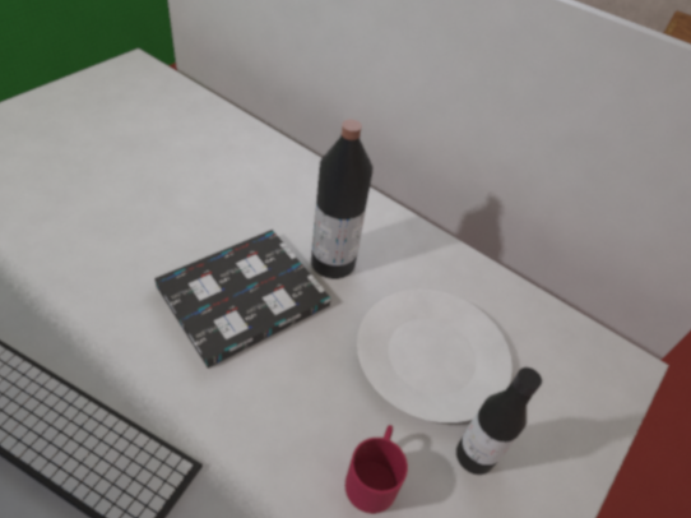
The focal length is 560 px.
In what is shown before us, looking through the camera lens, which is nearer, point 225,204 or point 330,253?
point 330,253

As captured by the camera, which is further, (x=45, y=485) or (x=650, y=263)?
(x=650, y=263)

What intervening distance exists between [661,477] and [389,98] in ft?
5.111

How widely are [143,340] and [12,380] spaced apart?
19.6 centimetres

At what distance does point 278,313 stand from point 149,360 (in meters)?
0.222

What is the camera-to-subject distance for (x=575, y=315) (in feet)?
3.444

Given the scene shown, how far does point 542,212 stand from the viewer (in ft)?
3.748

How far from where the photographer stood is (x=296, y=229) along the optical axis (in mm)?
1123

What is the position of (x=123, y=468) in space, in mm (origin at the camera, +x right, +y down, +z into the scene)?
(-306, 289, 751)

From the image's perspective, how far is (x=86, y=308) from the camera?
94.0 centimetres

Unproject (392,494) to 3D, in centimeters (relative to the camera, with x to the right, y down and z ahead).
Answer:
(6.0, 30.6, 72.0)

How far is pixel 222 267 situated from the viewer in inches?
39.37

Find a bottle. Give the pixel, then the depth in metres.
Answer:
(341, 204), 0.906 metres

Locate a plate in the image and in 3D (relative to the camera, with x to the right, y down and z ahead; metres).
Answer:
[432, 355], at (0.149, 0.164, 0.950)

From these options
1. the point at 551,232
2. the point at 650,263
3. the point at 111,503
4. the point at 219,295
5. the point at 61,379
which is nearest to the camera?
the point at 111,503

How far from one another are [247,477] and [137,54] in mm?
1208

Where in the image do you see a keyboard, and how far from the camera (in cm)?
[61,436], 77.1 cm

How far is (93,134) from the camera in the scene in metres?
1.255

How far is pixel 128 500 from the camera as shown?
0.725m

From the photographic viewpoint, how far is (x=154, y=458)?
766 millimetres

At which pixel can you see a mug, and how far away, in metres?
[375,472], 0.802 metres
